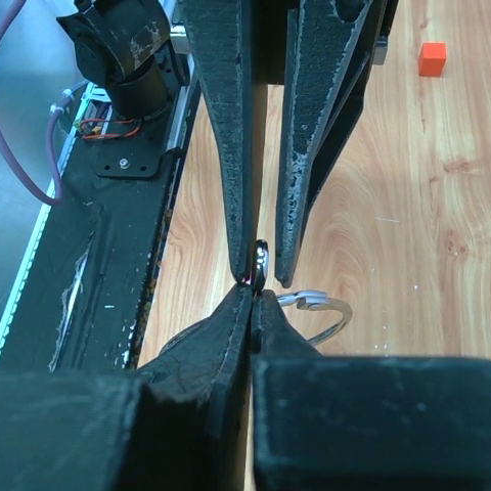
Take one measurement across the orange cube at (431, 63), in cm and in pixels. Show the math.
Actual size ≈ 3.5 cm
Edge pixels: (431, 42), (431, 76)
Apparent size = 76 - 42 = 34 px
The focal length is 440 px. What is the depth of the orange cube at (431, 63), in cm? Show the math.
Distance from the camera = focal length × actual size / apparent size = 440 × 3.5 / 34 = 45.3 cm
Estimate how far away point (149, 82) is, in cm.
44.9
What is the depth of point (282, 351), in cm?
8.9
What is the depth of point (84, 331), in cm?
39.5
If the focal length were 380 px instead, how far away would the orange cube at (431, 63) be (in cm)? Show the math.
Distance from the camera = focal length × actual size / apparent size = 380 × 3.5 / 34 = 39.1 cm
